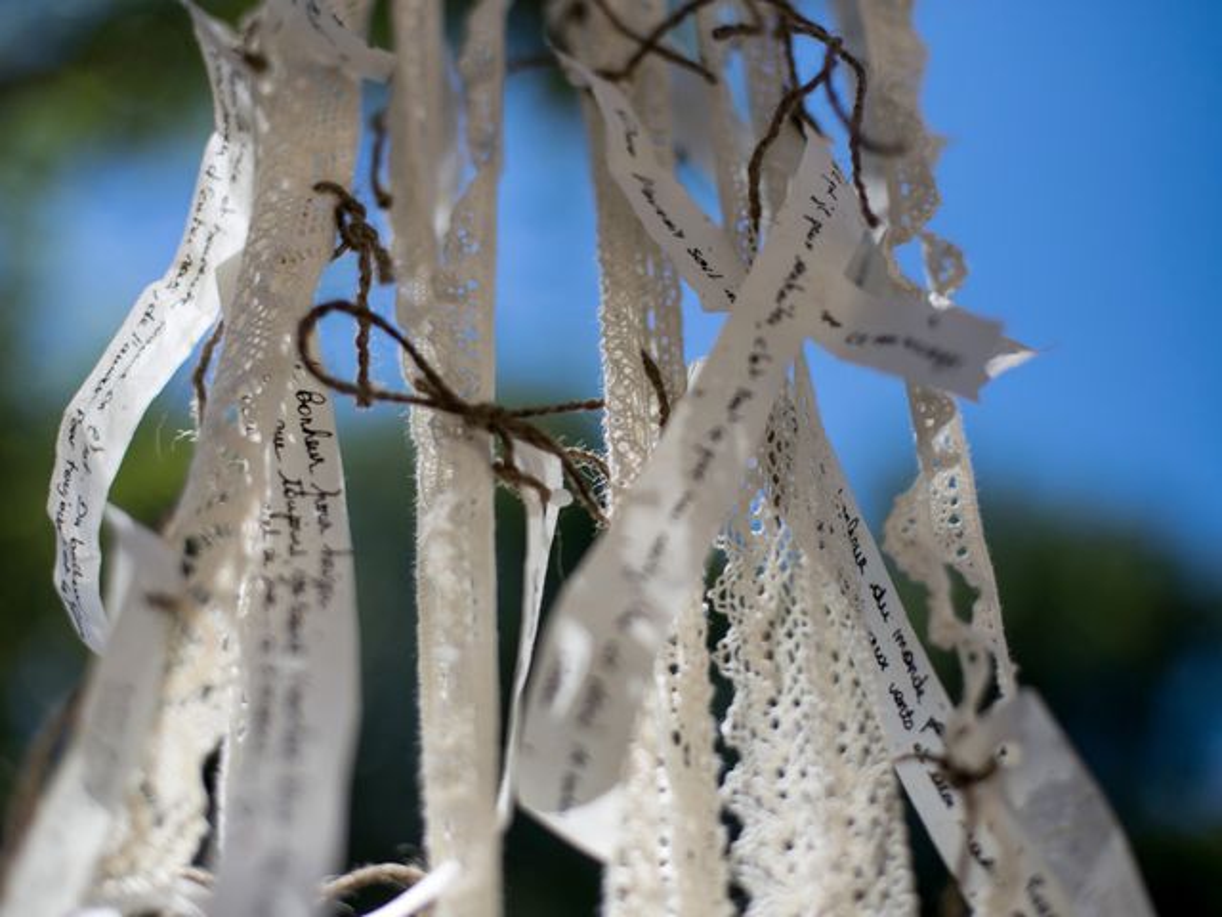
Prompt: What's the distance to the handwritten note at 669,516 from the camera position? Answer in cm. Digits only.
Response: 46.9

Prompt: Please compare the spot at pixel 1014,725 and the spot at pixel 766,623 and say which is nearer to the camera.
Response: spot at pixel 1014,725

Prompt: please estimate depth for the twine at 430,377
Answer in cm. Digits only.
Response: 49.5

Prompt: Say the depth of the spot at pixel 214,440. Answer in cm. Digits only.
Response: 49.3

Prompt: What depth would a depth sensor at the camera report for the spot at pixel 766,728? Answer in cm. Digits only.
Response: 53.0

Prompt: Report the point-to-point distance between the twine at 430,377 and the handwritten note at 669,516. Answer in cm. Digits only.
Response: 7.2

